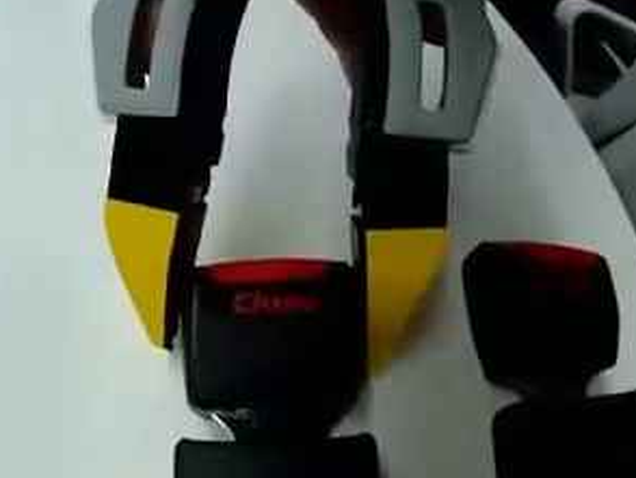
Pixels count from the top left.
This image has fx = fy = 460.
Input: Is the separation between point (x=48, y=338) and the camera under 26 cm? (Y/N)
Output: Y
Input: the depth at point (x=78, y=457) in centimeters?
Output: Looks like 11.9 cm.
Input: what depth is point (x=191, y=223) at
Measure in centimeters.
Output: I'd estimate 12.2 cm.
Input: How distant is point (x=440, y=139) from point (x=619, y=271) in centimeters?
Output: It comes to 13.4 cm.
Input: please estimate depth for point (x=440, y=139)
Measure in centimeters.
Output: Somewhere near 10.9 cm.
